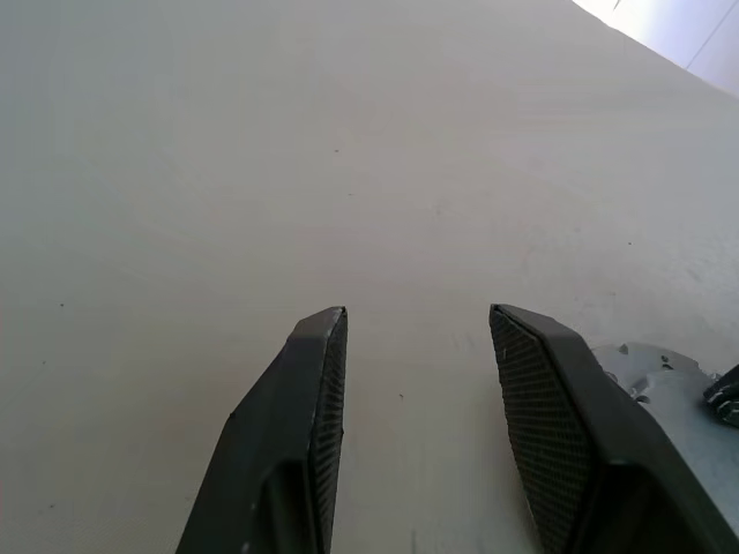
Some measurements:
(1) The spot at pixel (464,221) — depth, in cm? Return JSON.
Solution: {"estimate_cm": 23.0}
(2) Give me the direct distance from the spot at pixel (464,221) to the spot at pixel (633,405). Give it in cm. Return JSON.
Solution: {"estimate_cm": 17.3}
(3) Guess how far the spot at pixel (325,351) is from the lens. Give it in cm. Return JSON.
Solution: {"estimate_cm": 7.6}
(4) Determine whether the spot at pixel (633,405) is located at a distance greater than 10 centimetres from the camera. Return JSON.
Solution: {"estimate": false}
